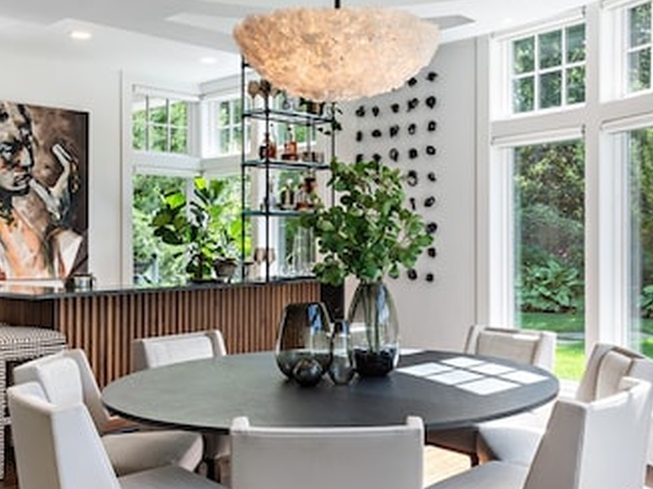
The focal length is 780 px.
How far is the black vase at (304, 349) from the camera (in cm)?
285.2
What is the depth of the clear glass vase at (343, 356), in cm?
290.4
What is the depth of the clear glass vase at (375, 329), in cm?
296.5
